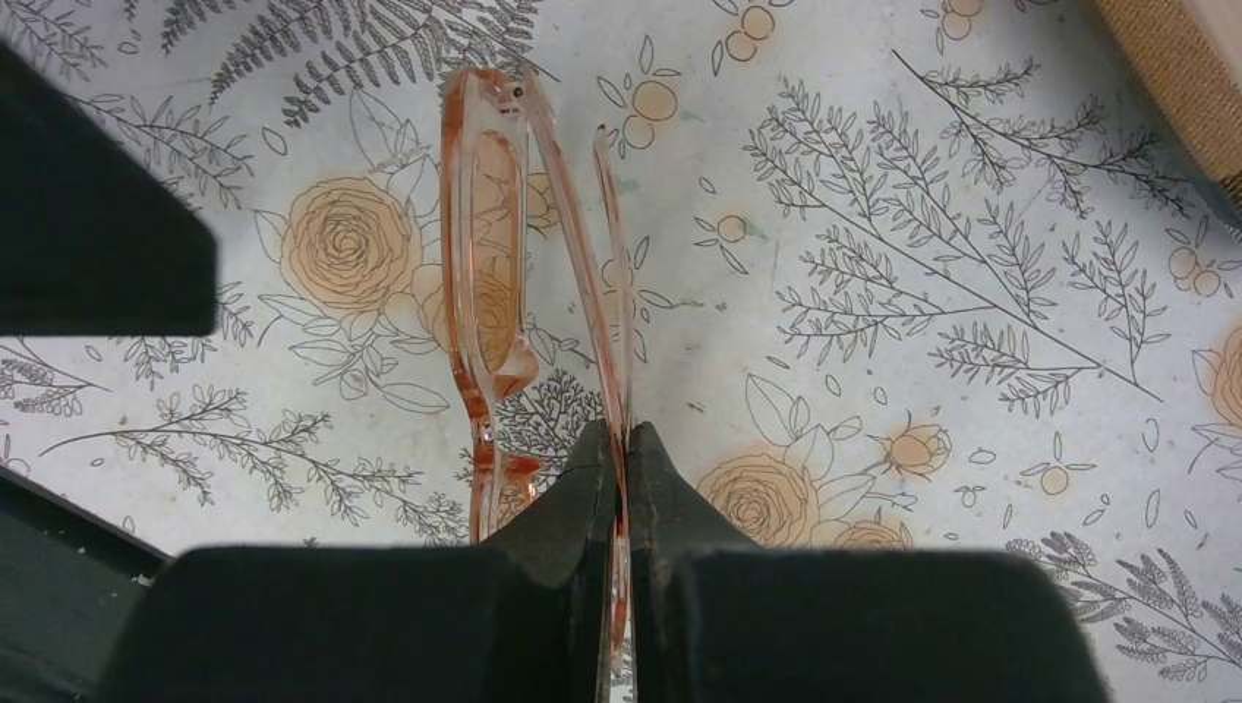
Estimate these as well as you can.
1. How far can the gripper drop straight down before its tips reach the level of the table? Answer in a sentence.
To bring its tips level with the table, the hand must descend 4.5 centimetres.
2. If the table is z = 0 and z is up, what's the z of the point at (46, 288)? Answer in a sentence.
Measured up from the table, the point at (46, 288) is at 12.9 centimetres.
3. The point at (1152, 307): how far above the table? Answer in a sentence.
Relative to the table, the height of the point at (1152, 307) is 0.0 centimetres.
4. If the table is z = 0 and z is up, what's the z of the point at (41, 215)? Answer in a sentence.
Relative to the table, the height of the point at (41, 215) is 12.9 centimetres.
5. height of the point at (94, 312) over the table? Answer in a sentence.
The point at (94, 312) is 12.6 centimetres above the table.
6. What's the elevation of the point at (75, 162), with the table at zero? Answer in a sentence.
The point at (75, 162) is 12.7 centimetres above the table.
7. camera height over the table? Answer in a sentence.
The lens's height over the table is 19.0 centimetres.
